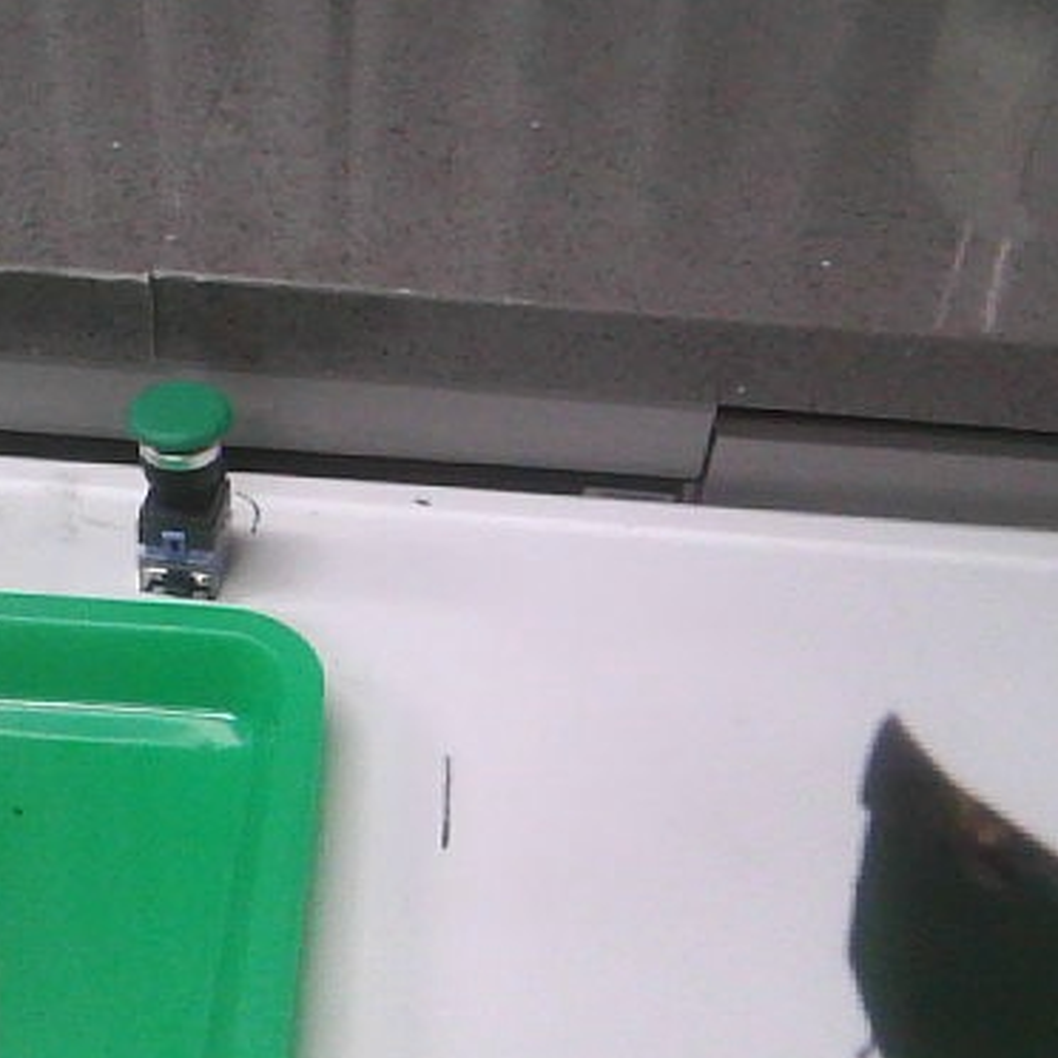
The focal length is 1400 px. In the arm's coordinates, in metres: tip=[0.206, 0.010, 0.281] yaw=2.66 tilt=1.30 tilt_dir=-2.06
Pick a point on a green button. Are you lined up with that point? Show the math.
Green button: at (180, 416)
Where the gripper would land, going straight down: below the image
Offset right in the image ~ -0.071 m
Offset up in the image ~ 0.342 m
Image right, in the arm's axes = (cos(yaw), sin(yaw)) = (cos(2.66), sin(2.66)) = (-0.886, 0.463)
Image up, in the arm's axes = (-sin(yaw), cos(yaw)) = (-0.463, -0.886)
Move = offset right * image right + offset up * image up = -0.071 * (-0.886, 0.463) + 0.342 * (-0.463, -0.886) = (-0.095, -0.336) m
Target = tip + move = (0.206, 0.010) + (-0.095, -0.336) = (0.111, -0.326) m
Length of the move = sqrt((-0.095)**2 + (-0.336)**2) = 0.349 m
Lined up (within 0.02 m)? 0.349 >= 0.02, so no
